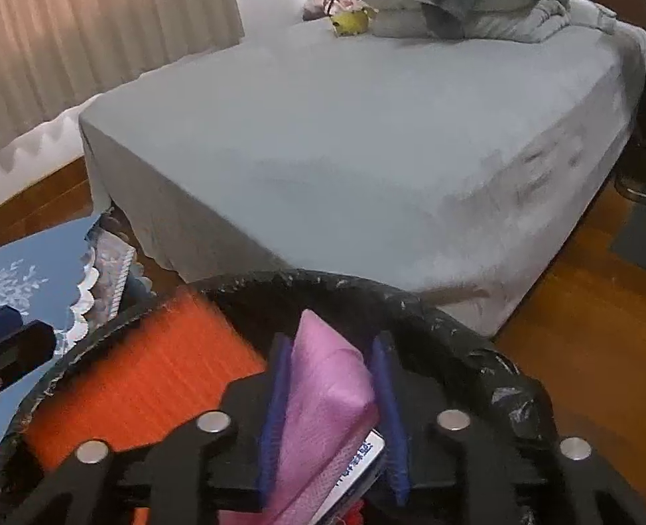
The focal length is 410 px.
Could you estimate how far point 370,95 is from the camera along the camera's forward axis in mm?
775

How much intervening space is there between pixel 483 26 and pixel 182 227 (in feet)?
3.557

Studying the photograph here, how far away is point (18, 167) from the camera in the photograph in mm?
1757

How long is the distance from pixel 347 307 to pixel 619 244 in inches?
42.05

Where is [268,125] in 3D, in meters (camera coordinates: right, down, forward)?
(-0.103, -0.256, 0.733)

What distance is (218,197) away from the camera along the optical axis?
598 mm

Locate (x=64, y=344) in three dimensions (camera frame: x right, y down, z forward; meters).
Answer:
(-0.245, 0.081, 0.327)

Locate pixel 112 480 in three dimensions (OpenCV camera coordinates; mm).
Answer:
(-44, 46, 68)

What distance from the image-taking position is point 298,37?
164.8 cm

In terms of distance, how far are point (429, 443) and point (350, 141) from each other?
1.859ft

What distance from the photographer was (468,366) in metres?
0.204

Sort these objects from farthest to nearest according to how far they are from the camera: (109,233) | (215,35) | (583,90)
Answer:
(215,35) → (583,90) → (109,233)

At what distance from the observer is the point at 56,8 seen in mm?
1472

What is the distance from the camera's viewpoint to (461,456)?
7.4 centimetres

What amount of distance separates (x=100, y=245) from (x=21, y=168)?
6.473ft

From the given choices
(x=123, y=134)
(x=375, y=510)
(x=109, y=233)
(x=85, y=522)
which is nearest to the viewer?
(x=85, y=522)

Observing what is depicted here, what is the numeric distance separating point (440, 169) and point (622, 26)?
1.599 m

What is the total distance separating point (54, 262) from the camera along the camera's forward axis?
419mm

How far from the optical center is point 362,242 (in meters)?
0.439

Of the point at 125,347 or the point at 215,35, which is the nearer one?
the point at 125,347

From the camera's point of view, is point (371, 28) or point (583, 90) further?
point (371, 28)

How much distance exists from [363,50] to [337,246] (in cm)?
100.0

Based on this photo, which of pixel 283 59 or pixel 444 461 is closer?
pixel 444 461
